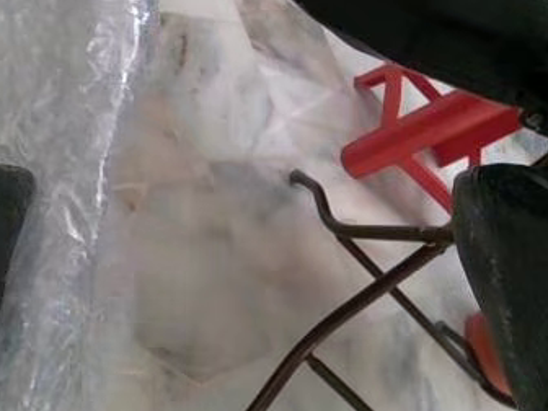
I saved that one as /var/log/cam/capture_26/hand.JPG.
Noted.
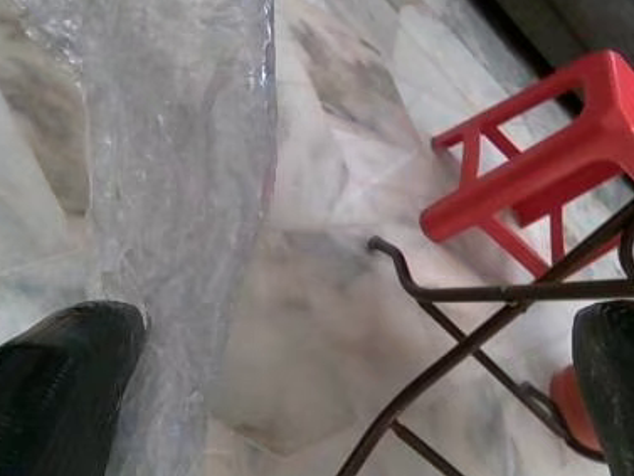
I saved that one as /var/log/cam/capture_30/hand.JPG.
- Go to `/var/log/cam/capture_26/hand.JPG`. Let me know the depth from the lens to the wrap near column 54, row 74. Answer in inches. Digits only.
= 4.3
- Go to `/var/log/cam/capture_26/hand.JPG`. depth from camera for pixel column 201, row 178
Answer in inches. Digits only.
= 45.2
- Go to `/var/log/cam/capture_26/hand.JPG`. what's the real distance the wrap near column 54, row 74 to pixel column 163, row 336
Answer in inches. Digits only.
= 34.5
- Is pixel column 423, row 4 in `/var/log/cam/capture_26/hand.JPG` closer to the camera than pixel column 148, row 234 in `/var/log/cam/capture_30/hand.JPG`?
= No.
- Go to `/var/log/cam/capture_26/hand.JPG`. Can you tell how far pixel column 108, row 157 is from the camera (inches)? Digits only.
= 4.0
